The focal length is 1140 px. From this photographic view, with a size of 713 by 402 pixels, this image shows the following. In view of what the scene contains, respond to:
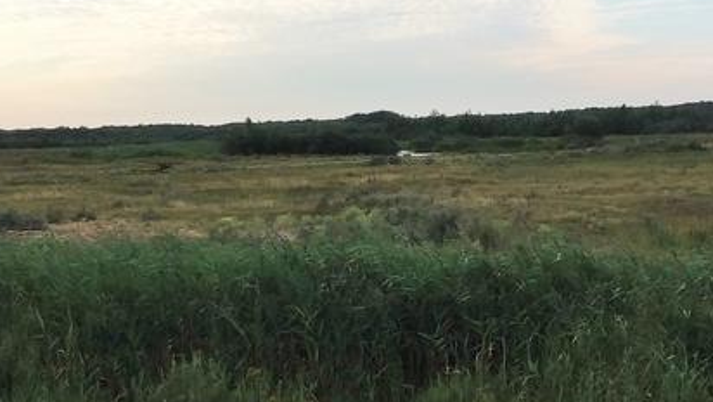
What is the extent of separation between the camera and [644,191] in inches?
1407

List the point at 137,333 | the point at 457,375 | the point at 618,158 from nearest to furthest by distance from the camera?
the point at 457,375, the point at 137,333, the point at 618,158

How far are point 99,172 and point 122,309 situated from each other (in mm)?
46687

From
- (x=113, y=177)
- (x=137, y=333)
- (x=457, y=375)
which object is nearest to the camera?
(x=457, y=375)

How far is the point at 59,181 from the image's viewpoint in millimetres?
47222

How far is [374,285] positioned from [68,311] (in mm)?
2708

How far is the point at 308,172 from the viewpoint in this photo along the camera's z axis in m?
53.4

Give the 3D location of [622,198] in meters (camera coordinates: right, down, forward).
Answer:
(7.78, -0.07, 33.15)

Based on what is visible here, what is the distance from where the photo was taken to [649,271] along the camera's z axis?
9.28 meters

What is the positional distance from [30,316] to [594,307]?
482 cm

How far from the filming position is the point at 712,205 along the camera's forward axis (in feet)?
97.9

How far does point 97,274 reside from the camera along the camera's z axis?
34.3 feet

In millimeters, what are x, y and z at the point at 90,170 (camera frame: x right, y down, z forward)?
(-13174, -1485, 57111)

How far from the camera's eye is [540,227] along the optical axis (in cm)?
2133

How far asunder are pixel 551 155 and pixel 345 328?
6135 cm

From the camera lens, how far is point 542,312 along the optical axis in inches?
352

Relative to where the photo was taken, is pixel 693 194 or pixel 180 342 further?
pixel 693 194

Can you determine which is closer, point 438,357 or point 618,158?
point 438,357

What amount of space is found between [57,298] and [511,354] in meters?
4.18

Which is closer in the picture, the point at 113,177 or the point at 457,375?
the point at 457,375

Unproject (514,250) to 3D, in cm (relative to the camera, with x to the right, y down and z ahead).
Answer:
(142, 44, 1015)

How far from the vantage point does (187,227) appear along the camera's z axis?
23112 millimetres

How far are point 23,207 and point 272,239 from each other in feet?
65.9
